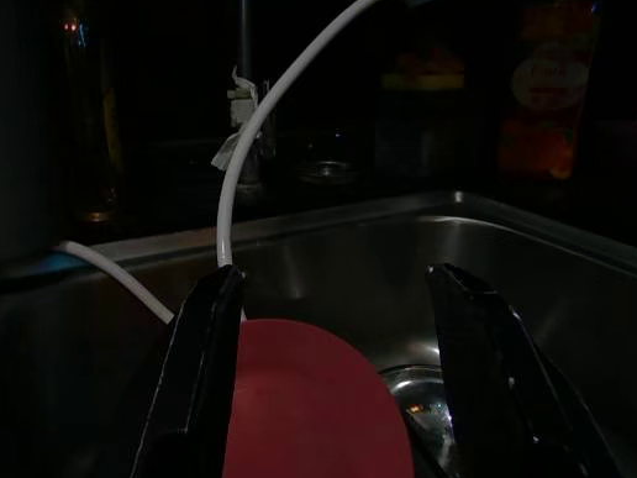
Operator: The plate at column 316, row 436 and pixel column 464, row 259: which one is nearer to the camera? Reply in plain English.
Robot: It looks like the plate at column 316, row 436 is nearer.
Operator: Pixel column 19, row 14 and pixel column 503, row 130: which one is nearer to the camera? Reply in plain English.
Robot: It looks like pixel column 19, row 14 is nearer.
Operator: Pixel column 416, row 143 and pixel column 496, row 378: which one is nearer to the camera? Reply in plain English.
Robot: It looks like pixel column 496, row 378 is nearer.
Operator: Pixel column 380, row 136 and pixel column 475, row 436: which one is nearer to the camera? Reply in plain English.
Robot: It looks like pixel column 475, row 436 is nearer.
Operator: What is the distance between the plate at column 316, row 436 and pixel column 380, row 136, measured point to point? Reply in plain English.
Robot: Approximately 39.4 cm.
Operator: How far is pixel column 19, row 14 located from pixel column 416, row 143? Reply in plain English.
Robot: Approximately 43.8 cm.
